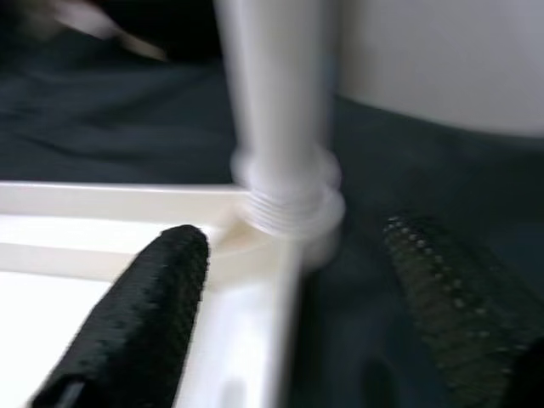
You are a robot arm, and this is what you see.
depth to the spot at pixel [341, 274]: 18.0 centimetres.
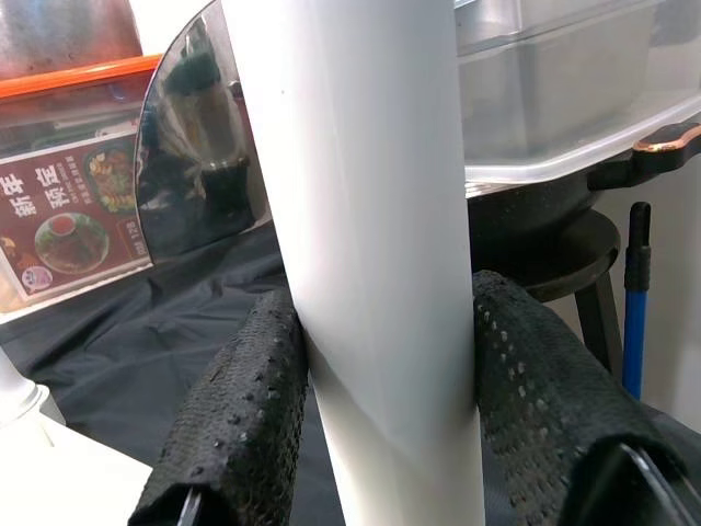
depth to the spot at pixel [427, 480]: 8.7 centimetres.
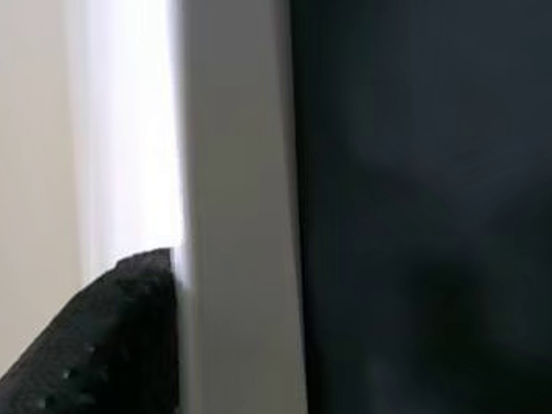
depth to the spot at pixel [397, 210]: 10.7 centimetres.
